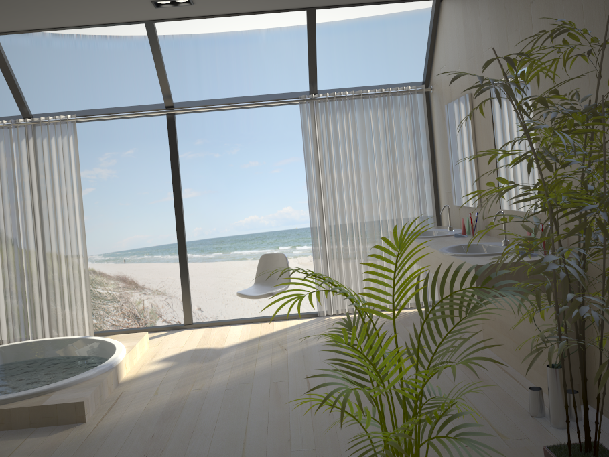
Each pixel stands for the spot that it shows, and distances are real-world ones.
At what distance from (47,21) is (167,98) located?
1236 millimetres

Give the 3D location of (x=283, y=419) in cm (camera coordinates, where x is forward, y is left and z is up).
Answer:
(333, 12, -104)

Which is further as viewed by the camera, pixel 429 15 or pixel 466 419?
pixel 429 15

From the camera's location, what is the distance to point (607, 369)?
190cm

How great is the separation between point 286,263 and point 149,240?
35.6 feet

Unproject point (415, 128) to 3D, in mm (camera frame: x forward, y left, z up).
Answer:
(5578, -1046, 948)

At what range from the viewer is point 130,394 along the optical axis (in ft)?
13.0

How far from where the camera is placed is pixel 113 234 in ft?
49.5

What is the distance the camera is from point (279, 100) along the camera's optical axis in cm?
557

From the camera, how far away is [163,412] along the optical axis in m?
3.58

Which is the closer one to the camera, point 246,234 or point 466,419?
point 466,419

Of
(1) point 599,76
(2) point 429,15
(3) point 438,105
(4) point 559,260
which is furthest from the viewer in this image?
(2) point 429,15

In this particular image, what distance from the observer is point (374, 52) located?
15.4 m

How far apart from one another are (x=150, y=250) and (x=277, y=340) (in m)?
11.1

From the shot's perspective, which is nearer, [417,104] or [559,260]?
[559,260]

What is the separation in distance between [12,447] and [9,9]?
303 cm

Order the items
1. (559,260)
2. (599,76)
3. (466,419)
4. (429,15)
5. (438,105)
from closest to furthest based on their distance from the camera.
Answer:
1. (599,76)
2. (559,260)
3. (466,419)
4. (438,105)
5. (429,15)

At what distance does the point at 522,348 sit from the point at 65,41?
45.9 feet

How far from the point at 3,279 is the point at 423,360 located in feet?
12.6

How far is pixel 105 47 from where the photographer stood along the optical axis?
48.6 ft

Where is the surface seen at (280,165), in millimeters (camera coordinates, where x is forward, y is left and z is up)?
(15836, 648, 1683)

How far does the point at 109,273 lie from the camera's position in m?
15.1

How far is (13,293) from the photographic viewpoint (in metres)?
5.51
